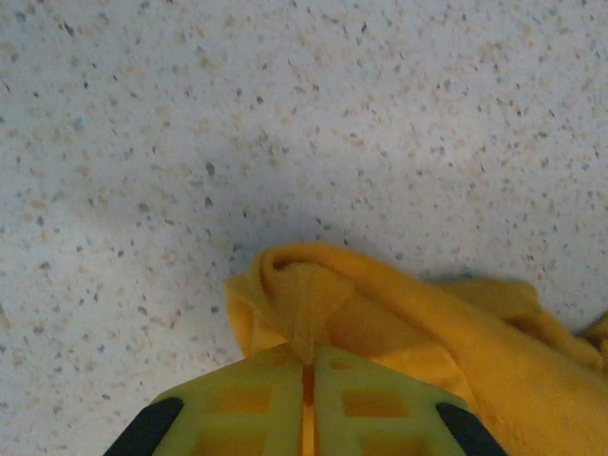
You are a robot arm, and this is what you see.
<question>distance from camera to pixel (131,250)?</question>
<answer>13.0 cm</answer>
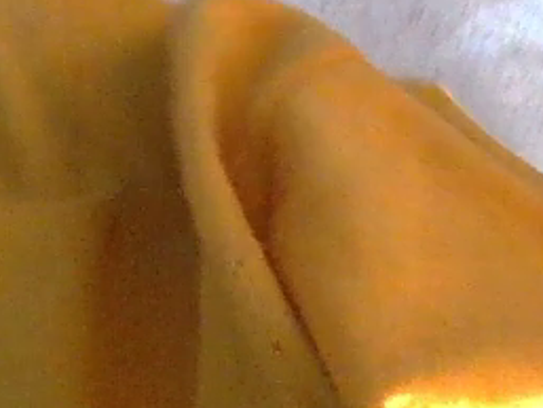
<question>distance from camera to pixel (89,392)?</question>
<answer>19.1 cm</answer>
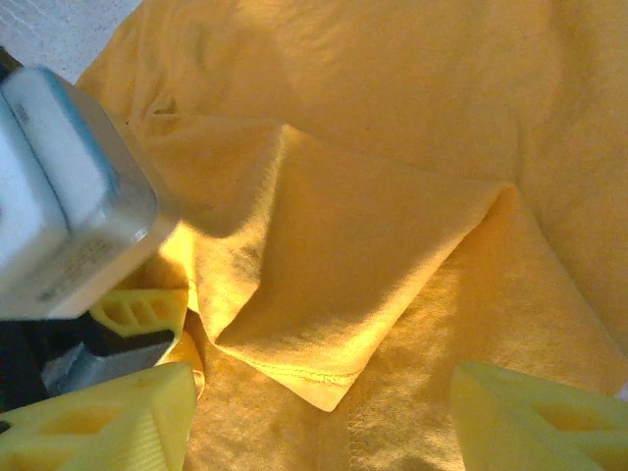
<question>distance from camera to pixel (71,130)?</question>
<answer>7.1 cm</answer>
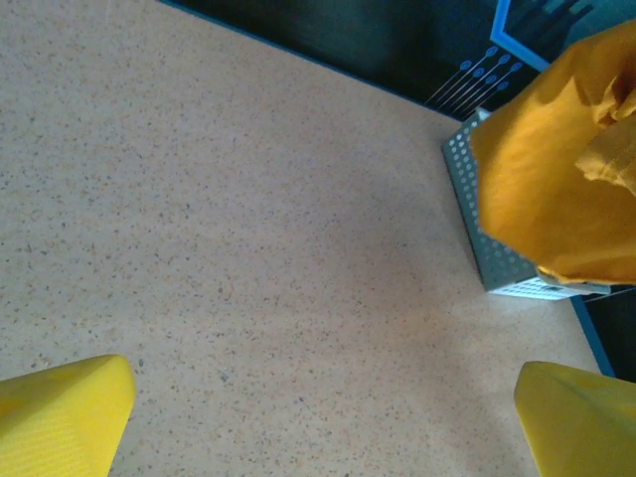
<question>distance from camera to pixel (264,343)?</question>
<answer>33.9 cm</answer>
